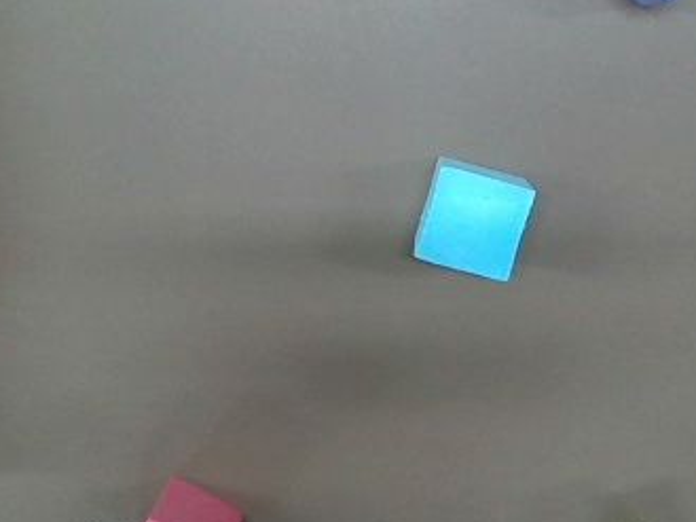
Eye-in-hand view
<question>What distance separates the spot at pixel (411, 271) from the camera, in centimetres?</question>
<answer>56.9 cm</answer>
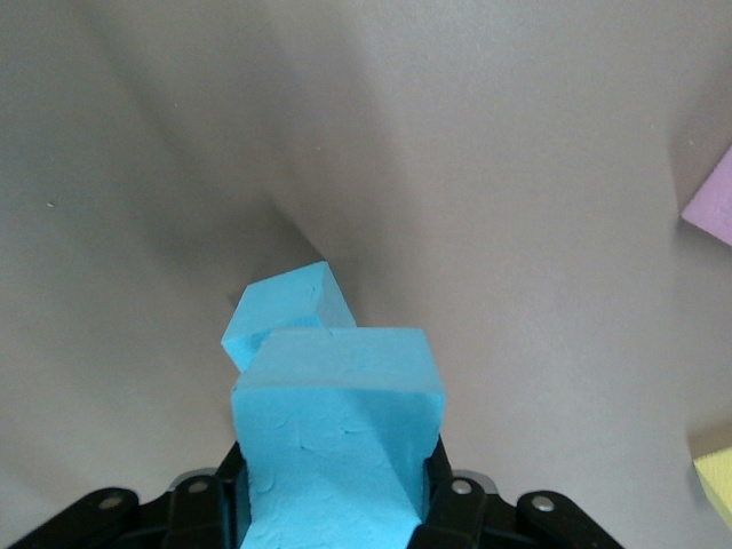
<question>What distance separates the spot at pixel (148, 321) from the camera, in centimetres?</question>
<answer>31.9 cm</answer>
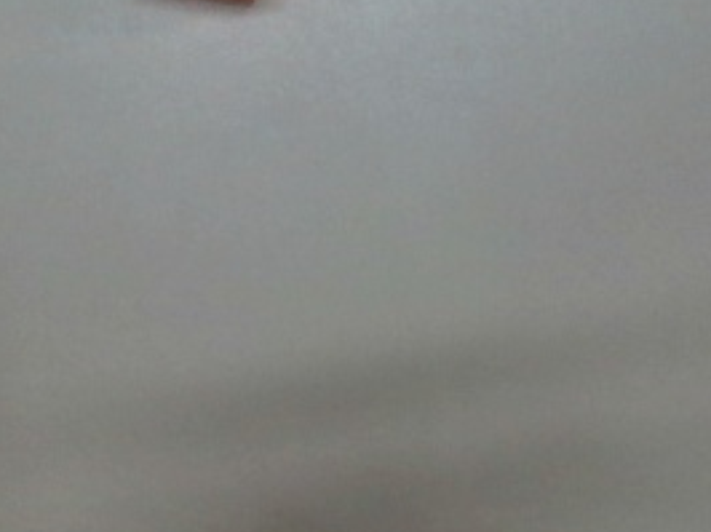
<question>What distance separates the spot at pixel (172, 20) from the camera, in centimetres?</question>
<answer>56.8 cm</answer>
